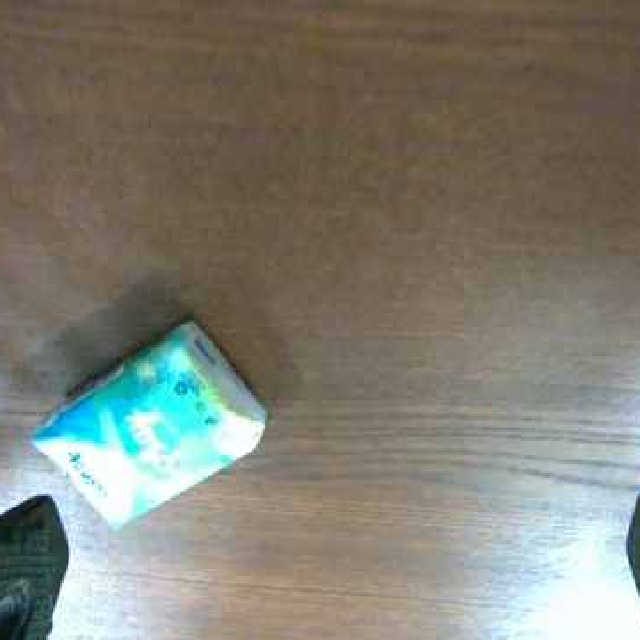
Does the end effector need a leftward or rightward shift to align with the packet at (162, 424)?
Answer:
Hmm, left.
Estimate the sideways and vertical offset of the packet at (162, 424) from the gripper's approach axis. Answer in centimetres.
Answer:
Move 6.9 cm to the left and 5.6 cm down.
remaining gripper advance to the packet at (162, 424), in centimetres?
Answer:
10.3 cm in the pointing direction.
